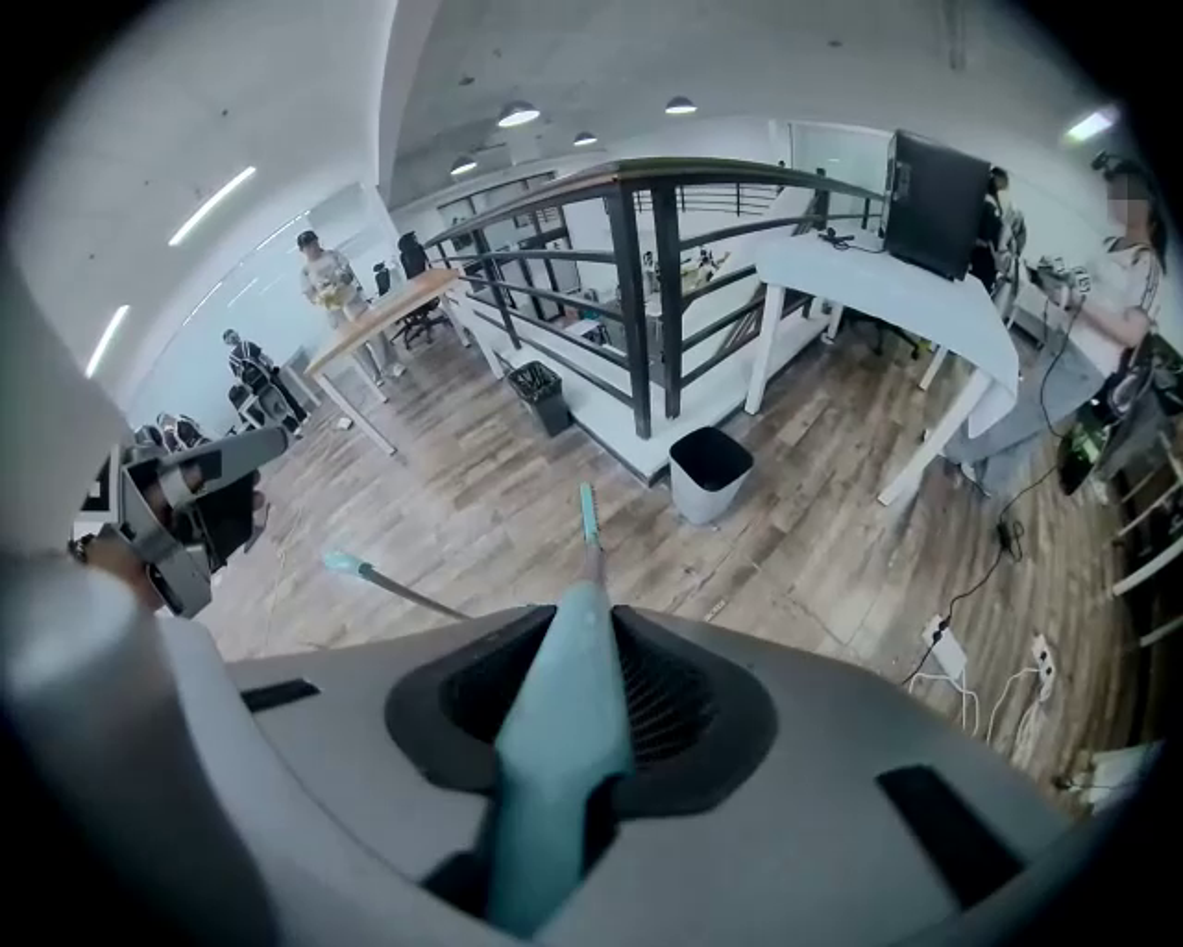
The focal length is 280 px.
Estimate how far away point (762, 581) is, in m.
0.799
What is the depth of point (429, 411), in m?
1.840
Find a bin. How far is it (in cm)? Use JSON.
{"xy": [551, 405], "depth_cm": 126.2}
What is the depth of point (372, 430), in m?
1.488
